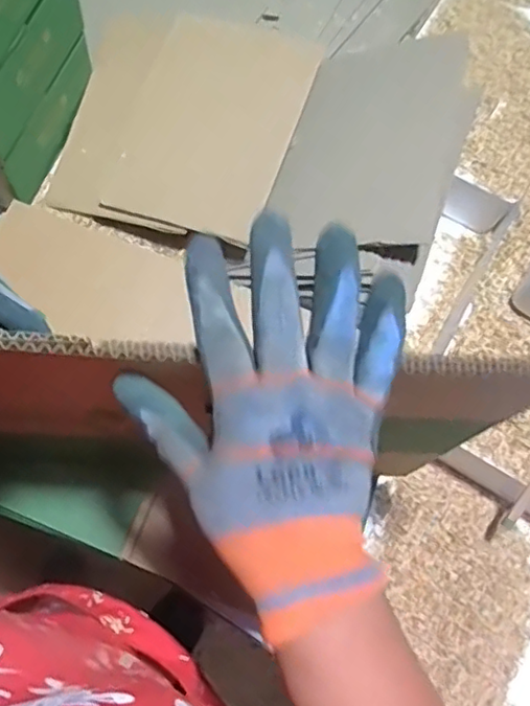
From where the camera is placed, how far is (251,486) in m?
0.28

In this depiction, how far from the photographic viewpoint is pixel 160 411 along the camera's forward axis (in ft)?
1.00

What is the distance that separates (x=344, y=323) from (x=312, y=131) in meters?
0.41

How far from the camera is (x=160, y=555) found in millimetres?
523

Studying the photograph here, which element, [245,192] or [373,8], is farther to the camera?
[373,8]

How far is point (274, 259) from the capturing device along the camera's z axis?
0.28 metres

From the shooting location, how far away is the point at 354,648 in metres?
0.29

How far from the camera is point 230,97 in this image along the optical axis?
2.145 feet

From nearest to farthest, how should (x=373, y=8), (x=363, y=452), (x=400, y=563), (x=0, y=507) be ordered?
(x=363, y=452) < (x=0, y=507) < (x=400, y=563) < (x=373, y=8)

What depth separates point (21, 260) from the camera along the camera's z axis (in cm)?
58.9

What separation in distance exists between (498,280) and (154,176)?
1.196 ft

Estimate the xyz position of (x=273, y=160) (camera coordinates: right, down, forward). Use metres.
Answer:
(0.006, -0.202, 0.639)

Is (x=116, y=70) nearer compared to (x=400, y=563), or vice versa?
(x=400, y=563)

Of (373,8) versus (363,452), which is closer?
(363,452)

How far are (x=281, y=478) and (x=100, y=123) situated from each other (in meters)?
0.53

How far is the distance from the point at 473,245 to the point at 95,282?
16.40 inches

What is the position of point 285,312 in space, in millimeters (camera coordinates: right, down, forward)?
(8, -19, 283)

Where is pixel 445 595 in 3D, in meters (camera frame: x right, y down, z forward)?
(0.160, 0.220, 0.591)

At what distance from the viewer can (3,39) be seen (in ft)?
1.59

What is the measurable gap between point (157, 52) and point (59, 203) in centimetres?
20.3

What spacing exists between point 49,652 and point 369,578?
17.0 centimetres

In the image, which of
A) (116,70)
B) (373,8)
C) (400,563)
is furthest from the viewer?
(373,8)

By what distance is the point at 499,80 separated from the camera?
0.69m
